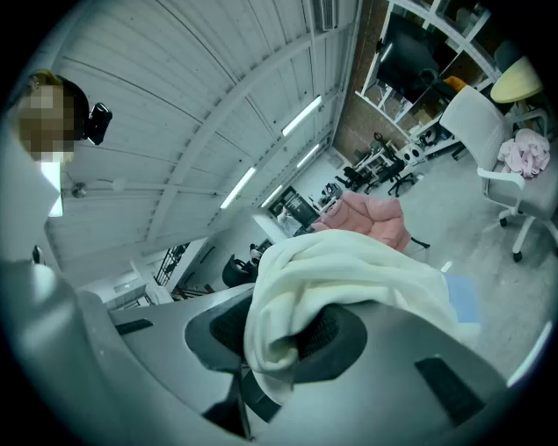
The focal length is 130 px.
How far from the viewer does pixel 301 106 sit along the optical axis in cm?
258.5

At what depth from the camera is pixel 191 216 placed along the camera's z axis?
302.7 cm

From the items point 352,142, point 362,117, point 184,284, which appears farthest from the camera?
point 184,284

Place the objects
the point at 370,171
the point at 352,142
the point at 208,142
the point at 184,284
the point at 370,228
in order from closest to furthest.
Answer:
the point at 370,228, the point at 208,142, the point at 370,171, the point at 352,142, the point at 184,284

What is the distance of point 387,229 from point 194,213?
3.736 metres

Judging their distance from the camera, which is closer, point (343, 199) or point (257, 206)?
point (343, 199)

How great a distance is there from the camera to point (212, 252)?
201.11 inches

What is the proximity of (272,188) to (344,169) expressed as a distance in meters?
2.784

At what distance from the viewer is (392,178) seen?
6.735 feet

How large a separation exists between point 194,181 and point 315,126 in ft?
13.742

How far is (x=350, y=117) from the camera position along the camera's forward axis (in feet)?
10.899

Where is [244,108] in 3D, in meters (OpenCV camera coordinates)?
(-0.568, -1.878, 1.744)

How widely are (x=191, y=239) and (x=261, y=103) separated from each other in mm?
3708

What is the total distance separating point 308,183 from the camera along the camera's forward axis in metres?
5.434

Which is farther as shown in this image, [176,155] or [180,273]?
[180,273]

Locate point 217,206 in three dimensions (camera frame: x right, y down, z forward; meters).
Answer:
(-1.799, -0.472, 3.688)

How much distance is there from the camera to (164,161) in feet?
4.859

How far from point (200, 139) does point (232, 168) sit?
1306 mm

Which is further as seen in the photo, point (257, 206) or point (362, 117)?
point (257, 206)

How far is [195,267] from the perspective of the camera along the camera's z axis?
527.0 centimetres

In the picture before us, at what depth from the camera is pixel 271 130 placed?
267.6 centimetres

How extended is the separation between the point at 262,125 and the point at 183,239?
341.6cm

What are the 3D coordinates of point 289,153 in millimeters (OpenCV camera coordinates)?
(360, -2408, 4264)
